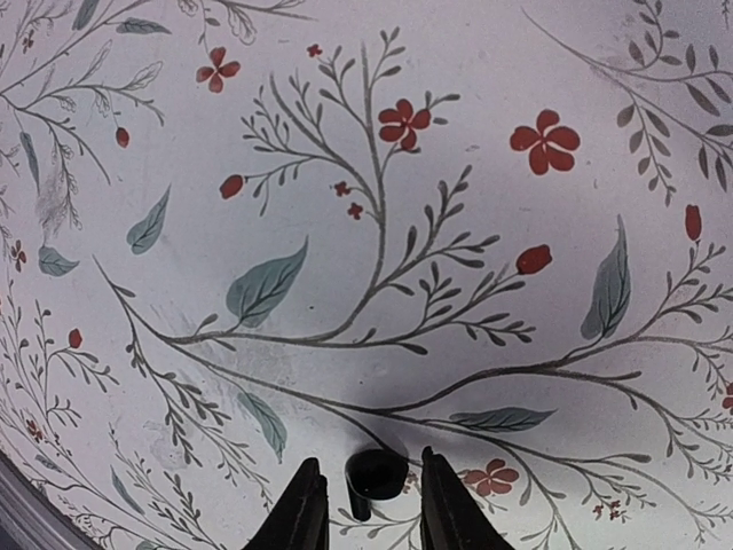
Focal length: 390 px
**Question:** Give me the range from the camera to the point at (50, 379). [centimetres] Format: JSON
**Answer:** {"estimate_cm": 13.8}

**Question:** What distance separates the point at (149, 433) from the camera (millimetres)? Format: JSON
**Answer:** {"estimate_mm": 127}

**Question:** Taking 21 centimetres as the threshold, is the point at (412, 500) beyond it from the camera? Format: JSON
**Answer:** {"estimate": false}

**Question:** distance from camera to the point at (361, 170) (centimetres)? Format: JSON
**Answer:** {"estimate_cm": 9.6}

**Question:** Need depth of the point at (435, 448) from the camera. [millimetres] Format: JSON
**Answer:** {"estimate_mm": 104}

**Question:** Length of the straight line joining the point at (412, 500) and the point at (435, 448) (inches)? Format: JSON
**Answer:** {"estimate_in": 0.9}

